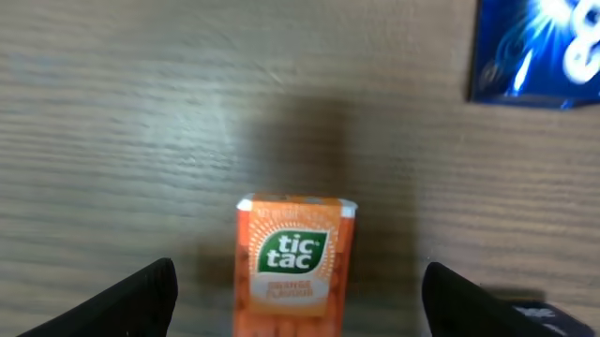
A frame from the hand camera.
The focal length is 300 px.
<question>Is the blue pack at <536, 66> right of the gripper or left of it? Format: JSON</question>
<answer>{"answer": "right"}</answer>
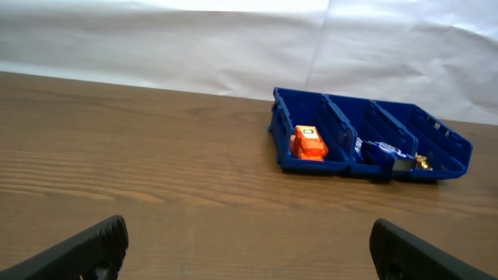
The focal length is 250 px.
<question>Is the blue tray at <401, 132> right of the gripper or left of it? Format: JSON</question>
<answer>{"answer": "right"}</answer>
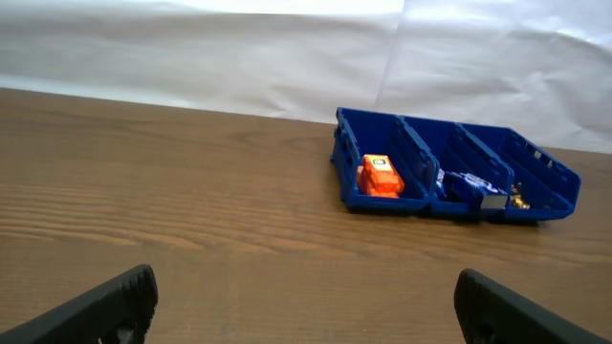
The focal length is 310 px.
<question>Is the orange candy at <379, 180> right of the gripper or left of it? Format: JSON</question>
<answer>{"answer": "right"}</answer>
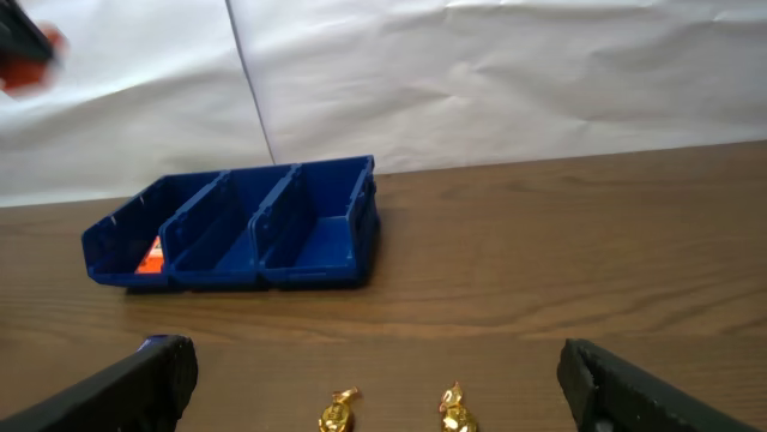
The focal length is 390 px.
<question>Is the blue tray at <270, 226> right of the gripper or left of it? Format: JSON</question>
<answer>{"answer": "left"}</answer>
